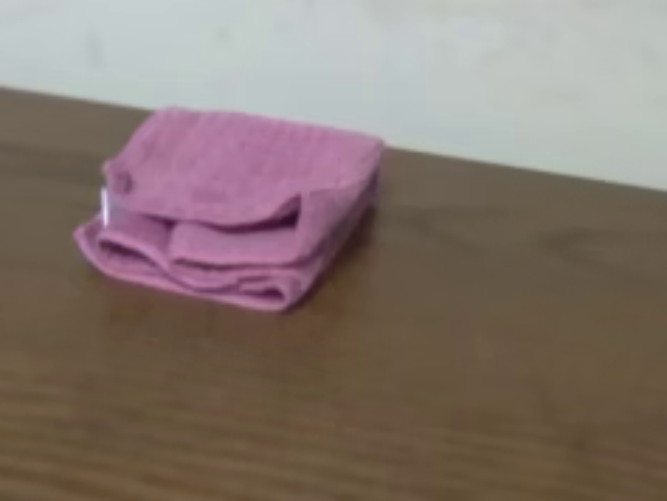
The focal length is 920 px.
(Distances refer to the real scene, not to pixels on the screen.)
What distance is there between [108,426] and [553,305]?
22.5 centimetres

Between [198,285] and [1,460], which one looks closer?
[1,460]

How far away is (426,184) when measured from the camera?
587 mm

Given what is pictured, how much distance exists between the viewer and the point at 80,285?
45.9 cm

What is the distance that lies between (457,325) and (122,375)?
15.4 centimetres

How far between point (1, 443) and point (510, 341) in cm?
22.0

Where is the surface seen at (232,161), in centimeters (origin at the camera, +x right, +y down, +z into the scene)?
(-4.8, -4.4, 48.3)

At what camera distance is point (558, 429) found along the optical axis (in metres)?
0.38

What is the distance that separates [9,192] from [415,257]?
21.8 cm

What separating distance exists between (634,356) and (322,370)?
15.3cm

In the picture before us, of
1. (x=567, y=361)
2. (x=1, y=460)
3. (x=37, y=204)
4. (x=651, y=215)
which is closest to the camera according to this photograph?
(x=1, y=460)

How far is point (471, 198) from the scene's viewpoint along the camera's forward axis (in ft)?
1.87

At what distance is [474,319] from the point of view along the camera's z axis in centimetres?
45.1

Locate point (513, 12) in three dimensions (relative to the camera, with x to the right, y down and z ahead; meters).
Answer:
(0.119, -0.156, 0.598)

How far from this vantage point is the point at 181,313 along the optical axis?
442mm

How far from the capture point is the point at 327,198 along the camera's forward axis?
1.465 ft

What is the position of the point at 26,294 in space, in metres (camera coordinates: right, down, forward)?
(-0.135, 0.021, 0.450)

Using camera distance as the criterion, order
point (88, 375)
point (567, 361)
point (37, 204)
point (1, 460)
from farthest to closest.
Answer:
point (37, 204) > point (567, 361) > point (88, 375) > point (1, 460)

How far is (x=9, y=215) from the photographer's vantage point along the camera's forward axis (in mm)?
511

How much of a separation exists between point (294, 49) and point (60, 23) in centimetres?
15.3

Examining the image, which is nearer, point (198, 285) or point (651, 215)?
point (198, 285)

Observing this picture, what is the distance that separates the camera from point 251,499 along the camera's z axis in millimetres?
340

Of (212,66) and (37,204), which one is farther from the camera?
(212,66)
